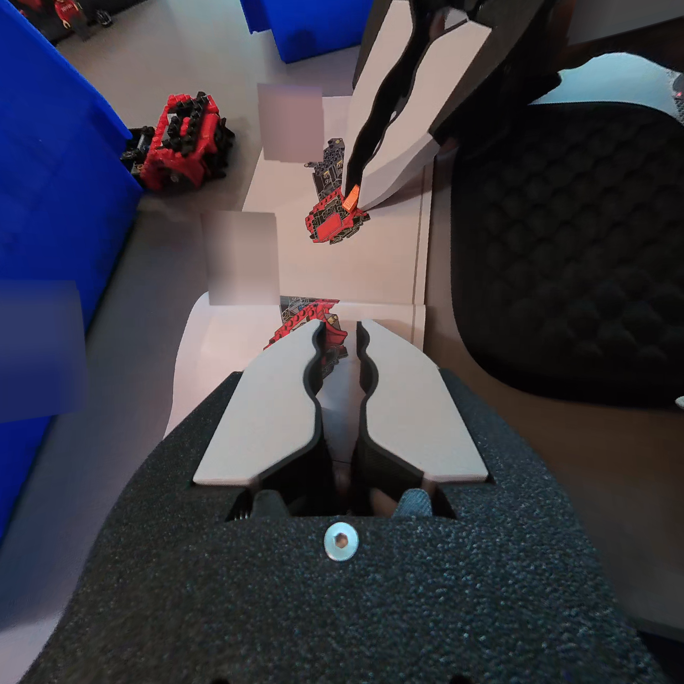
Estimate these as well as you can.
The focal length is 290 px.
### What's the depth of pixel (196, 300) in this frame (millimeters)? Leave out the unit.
180

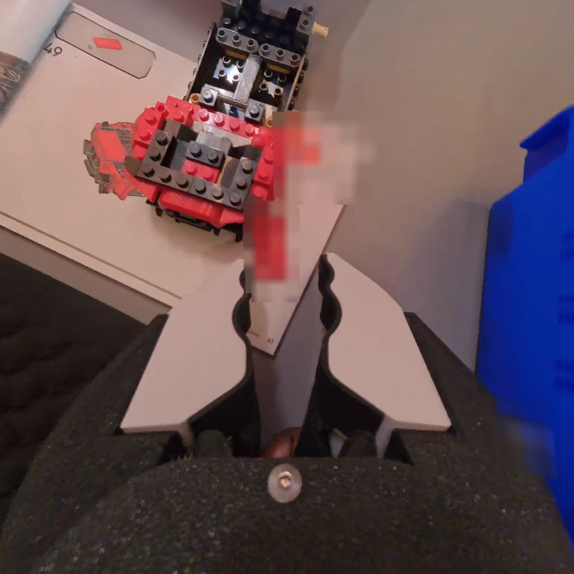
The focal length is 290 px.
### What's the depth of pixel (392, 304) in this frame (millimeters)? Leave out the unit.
96

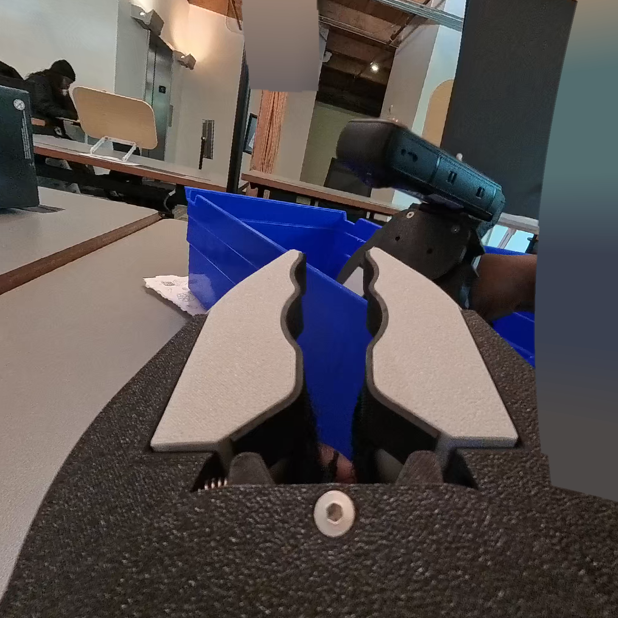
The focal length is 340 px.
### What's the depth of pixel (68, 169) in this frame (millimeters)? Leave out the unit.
1654

